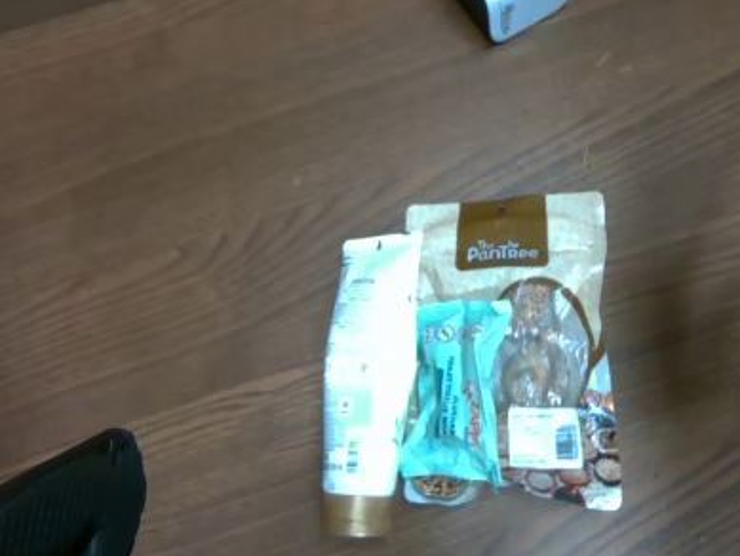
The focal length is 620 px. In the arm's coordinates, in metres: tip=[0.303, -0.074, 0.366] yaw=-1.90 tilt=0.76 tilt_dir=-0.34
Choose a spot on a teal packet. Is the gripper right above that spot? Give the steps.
Teal packet: at (449, 448)
Spot straight below the gripper: (448, 449)
Error right in the image ≈ 0.001 m
Error up in the image ≈ 0.000 m
Image right, in the arm's axes = (cos(yaw), sin(yaw)) = (cos(-1.90), sin(-1.90)) = (-0.323, -0.946)
Image up, in the arm's axes = (-sin(yaw), cos(yaw)) = (0.946, -0.323)
Move = error right * image right + error up * image up = 0.001 * (-0.323, -0.946) + 0.000 * (0.946, -0.323) = (0.000, -0.001) m
Target = tip + move = (0.303, -0.074) + (0.000, -0.001) = (0.303, -0.075) m
Distance to move = sqrt(0.000^2 + (-0.001)^2) = 0.001 m
Lined up (within 0.02 m)? 0.001 < 0.02, so yes
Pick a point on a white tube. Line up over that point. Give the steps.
White tube: at (370, 349)
Spot straight below the gripper: (448, 449)
Error right in the image ≈ -0.057 m
Error up in the image ≈ 0.068 m
Image right, in the arm's axes = (cos(yaw), sin(yaw)) = (cos(-1.90), sin(-1.90)) = (-0.323, -0.946)
Image up, in the arm's axes = (-sin(yaw), cos(yaw)) = (0.946, -0.323)
Move = error right * image right + error up * image up = -0.057 * (-0.323, -0.946) + 0.068 * (0.946, -0.323) = (0.083, 0.032) m
Target = tip + move = (0.303, -0.074) + (0.083, 0.032) = (0.386, -0.042) m
Distance to move = sqrt(0.083^2 + 0.032^2) = 0.089 m
Lined up before moving (within 0.02 m)? 0.089 >= 0.02, so no
